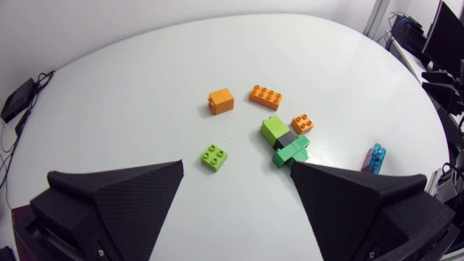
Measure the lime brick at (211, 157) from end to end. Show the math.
Real span ≈ 3.5 cm
Opposite edges: (206, 166), (219, 148)
Span in the image = sqrt((219 - 206)^2 + (166 - 148)^2) = 22 px
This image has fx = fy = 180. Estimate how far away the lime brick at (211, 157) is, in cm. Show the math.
Depth = focal length * real span / span in the image = 180 * 3.5 / 22 = 28.6 cm
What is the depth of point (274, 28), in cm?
60.3
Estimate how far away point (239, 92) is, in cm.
38.7
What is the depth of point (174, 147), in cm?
30.0
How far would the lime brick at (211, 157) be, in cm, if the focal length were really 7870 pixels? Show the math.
Depth = focal length * real span / span in the image = 7870 * 3.5 / 22 = 1252.0 cm
